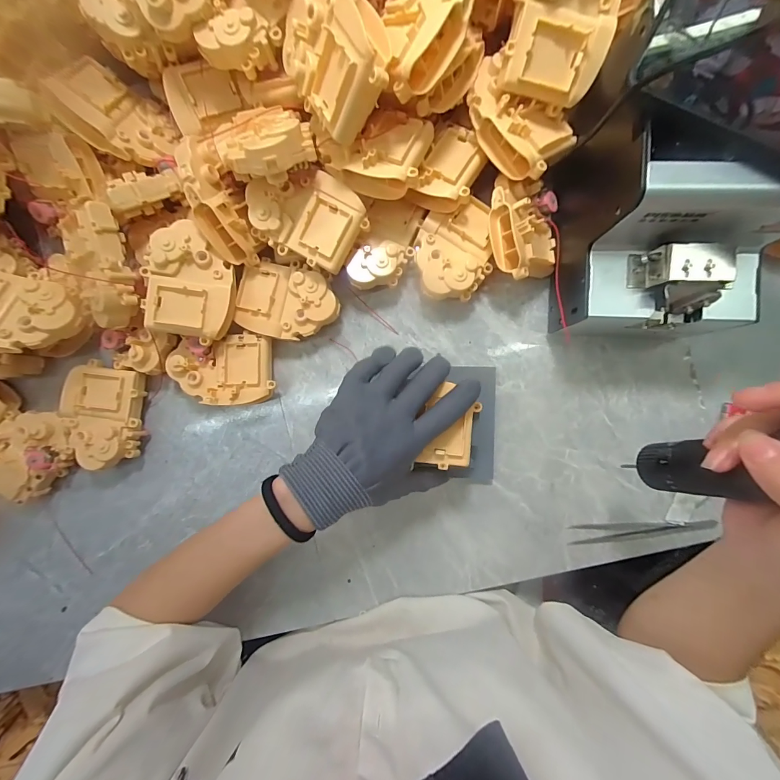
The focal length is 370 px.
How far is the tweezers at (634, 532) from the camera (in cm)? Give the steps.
Edge pixels: (570, 529), (714, 520)
Actual size across the view ≈ 13.9 cm
Size in pixels = √((714 − 570)² + (529 − 520)²) = 144 px
Depth = focal length × actual size / size in pixels = 370 × 13.9 / 144 = 35.7 cm
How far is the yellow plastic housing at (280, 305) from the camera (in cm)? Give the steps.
Edge pixels: (235, 303), (340, 303)
Actual size across the view ≈ 10.2 cm
Size in pixels = 340 − 235 = 105 px
Depth = focal length × actual size / size in pixels = 370 × 10.2 / 105 = 35.9 cm
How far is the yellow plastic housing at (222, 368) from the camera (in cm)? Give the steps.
Edge pixels: (166, 373), (272, 361)
Actual size across the view ≈ 10.4 cm
Size in pixels = √((272 − 166)² + (373 − 361)²) = 107 px
Depth = focal length × actual size / size in pixels = 370 × 10.4 / 107 = 36.0 cm
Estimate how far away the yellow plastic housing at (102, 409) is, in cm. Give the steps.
Edge pixels: (95, 360), (95, 470)
Actual size across the view ≈ 10.9 cm
Size in pixels = 470 − 360 = 110 px
Depth = focal length × actual size / size in pixels = 370 × 10.9 / 110 = 36.7 cm
